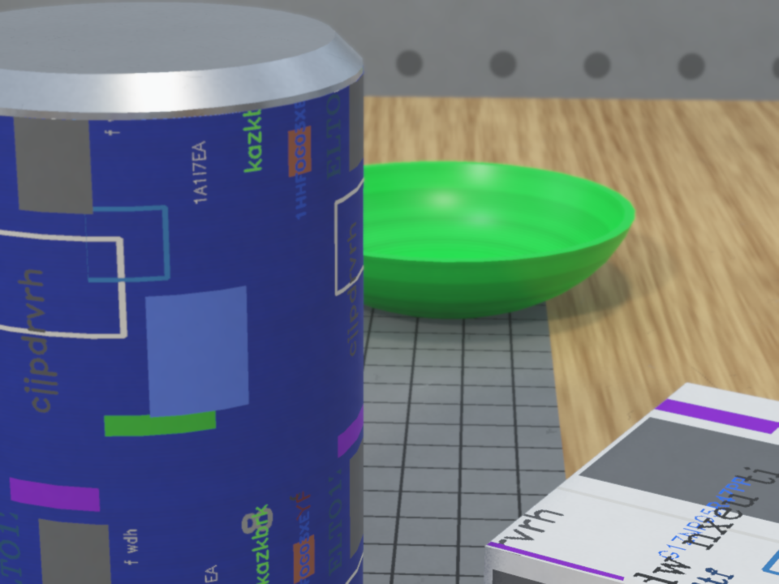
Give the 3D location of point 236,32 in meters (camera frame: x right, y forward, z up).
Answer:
(-0.022, 0.254, 0.037)

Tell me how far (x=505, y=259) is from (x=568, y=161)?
0.721 feet

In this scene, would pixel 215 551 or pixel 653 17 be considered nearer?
pixel 215 551

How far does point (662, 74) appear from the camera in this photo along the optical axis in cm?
95.3

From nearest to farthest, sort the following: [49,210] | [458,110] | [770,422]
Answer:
[49,210] < [770,422] < [458,110]

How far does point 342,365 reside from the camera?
25.3 cm

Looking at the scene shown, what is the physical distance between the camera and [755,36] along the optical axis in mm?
945

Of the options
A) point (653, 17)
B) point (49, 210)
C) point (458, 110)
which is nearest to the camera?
point (49, 210)

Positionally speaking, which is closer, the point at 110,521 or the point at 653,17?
the point at 110,521

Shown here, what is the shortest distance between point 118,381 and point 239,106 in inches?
1.56

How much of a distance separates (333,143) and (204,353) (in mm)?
34

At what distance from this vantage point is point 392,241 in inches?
21.93

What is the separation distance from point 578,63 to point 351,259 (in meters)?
0.72

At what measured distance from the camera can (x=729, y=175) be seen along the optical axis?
665mm

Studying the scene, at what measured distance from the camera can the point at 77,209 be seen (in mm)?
226

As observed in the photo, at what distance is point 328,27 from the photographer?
0.26 metres

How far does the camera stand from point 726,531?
31.4 cm

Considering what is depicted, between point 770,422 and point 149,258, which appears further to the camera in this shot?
point 770,422

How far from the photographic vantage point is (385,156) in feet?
2.26

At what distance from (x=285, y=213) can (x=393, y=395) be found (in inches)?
8.61

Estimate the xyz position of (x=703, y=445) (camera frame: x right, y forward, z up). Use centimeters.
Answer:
(6.2, 35.1, -3.0)

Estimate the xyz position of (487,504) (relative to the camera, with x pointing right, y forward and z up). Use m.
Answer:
(0.021, 0.389, -0.047)

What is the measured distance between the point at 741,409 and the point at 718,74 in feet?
2.00
